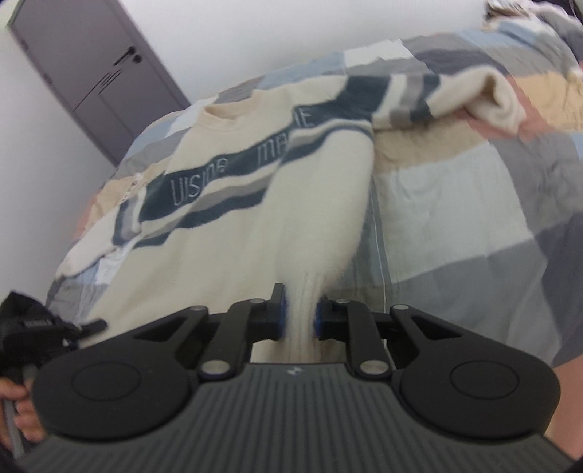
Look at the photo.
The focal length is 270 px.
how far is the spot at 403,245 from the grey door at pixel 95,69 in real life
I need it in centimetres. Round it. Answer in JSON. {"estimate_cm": 184}
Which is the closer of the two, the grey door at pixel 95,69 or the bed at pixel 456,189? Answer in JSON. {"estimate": "bed"}
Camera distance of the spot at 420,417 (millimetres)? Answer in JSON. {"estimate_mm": 40}
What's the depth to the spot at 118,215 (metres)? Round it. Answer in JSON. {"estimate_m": 0.57}
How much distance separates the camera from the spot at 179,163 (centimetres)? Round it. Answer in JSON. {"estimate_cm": 49}
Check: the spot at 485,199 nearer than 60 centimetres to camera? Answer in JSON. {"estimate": true}
